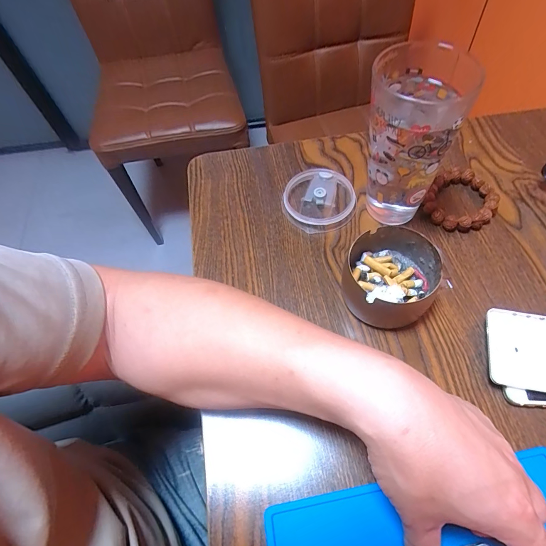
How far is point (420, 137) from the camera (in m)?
0.28
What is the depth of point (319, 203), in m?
0.37
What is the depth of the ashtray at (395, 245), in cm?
31.5
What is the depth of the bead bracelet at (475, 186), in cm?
37.9
